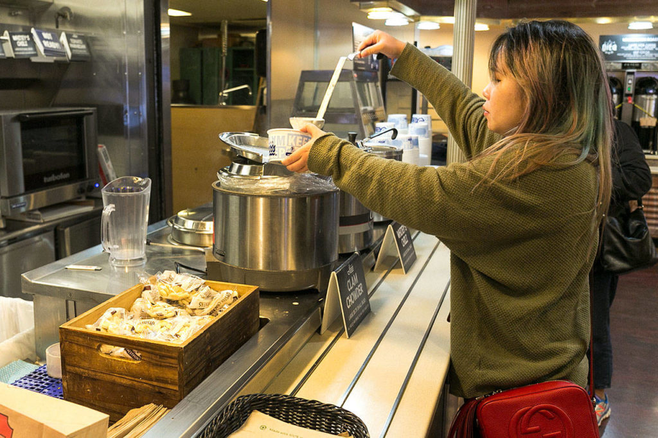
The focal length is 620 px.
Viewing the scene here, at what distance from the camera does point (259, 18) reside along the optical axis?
24.6 ft

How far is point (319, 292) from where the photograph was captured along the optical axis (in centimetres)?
163

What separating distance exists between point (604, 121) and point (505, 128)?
20 cm

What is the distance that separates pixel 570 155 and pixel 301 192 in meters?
0.60

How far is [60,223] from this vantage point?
11.3 feet

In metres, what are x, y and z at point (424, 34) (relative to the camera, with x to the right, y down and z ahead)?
(1.44, -2.78, 9.27)

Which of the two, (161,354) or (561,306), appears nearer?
(161,354)

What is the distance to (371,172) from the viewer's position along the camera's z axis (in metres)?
1.24

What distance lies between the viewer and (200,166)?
573 cm

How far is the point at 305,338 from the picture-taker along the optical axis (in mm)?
1503

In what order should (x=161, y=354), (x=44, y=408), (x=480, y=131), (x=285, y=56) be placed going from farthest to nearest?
(x=285, y=56), (x=480, y=131), (x=161, y=354), (x=44, y=408)

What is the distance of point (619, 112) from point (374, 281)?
20.1ft

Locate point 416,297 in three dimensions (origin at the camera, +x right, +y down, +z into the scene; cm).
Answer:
(28, 25, 195)

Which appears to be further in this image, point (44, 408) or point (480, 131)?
point (480, 131)

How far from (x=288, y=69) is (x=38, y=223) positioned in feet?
5.90

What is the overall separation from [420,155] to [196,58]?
18.9 feet

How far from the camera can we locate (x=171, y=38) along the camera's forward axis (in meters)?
8.37

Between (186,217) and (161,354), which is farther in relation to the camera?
(186,217)

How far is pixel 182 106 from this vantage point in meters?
5.84

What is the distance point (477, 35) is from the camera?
904cm

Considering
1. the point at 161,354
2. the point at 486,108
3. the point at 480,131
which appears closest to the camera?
the point at 161,354

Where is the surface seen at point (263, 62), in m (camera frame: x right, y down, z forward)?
(-0.63, -1.52, 5.97)

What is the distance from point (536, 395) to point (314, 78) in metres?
2.84
